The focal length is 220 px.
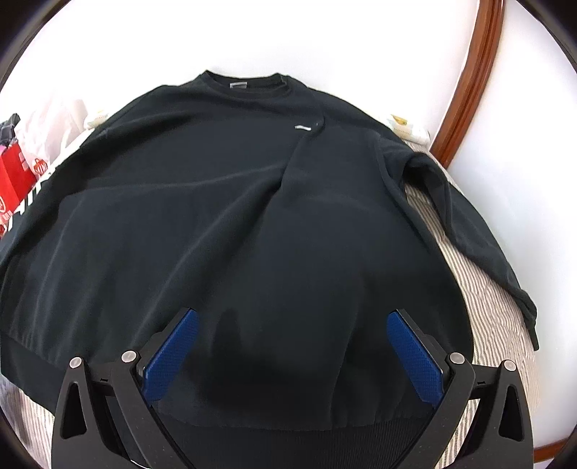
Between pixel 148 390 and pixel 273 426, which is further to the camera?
pixel 273 426

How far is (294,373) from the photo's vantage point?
122 mm

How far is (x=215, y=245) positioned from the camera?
16.1 cm

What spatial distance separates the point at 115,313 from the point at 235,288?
105 millimetres

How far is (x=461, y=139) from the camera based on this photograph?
43.7 cm

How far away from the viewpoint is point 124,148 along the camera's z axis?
0.245 m

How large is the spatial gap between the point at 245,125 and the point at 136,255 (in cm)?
29.1

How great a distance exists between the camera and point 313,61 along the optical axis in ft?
1.133

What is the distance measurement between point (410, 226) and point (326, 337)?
14.5cm

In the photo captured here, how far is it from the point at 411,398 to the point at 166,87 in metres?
0.594

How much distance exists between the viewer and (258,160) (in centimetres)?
28.1

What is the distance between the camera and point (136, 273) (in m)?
0.149

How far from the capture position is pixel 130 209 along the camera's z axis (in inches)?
7.21

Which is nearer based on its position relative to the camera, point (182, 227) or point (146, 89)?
point (182, 227)

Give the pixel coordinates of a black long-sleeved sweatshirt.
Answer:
(252, 223)

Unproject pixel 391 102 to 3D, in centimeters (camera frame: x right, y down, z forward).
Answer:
(23.5, -36.2, 42.5)

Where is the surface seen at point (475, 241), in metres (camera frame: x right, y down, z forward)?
(0.261, -0.010, 0.245)

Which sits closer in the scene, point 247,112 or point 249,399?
point 249,399
